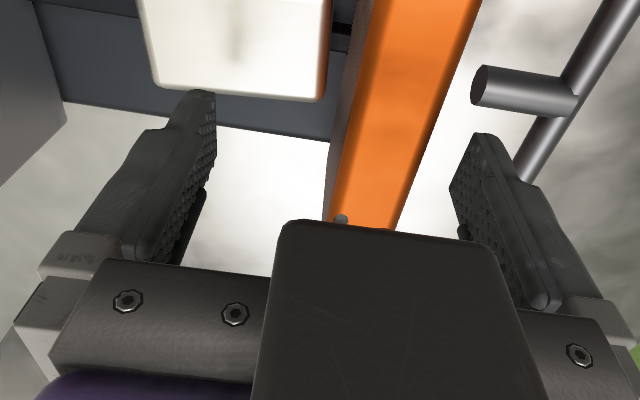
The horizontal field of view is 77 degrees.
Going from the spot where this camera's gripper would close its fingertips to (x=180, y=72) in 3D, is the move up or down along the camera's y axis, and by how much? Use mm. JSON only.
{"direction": "up", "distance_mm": 34}

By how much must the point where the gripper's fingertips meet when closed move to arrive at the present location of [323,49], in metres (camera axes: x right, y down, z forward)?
(-0.007, -0.041, 0.012)

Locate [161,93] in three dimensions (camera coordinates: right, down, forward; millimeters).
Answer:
(-91, -61, 232)

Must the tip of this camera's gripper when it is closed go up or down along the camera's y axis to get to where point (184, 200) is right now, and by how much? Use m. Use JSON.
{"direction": "down", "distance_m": 0.022}

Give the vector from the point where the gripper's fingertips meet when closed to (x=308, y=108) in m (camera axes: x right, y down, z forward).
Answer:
(-0.015, -0.031, 0.076)

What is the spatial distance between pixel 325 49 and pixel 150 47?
0.074 meters

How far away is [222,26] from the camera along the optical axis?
0.164 meters

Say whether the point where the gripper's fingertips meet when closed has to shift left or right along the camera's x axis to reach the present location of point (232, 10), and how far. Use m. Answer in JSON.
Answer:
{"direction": "left", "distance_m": 0.042}

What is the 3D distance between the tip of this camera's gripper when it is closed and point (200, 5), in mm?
77

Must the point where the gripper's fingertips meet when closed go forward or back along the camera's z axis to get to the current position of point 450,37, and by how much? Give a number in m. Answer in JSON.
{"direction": "back", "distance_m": 0.042}

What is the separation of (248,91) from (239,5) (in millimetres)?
36

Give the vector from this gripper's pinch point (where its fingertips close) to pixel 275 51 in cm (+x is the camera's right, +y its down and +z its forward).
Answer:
(-2.7, -4.0, 1.3)

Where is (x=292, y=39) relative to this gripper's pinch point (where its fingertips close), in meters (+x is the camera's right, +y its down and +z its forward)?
(-0.019, -0.044, 0.009)

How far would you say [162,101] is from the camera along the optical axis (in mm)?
236

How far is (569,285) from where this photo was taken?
0.318 feet

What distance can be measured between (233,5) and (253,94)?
1.50 inches

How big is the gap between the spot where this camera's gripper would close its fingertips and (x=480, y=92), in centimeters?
6.9

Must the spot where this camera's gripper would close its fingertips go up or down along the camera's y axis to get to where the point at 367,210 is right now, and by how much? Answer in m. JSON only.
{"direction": "down", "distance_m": 0.026}

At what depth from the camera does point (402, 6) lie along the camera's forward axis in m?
0.110

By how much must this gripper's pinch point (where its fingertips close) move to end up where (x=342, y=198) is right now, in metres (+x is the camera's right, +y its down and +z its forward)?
(0.001, 0.021, 0.001)
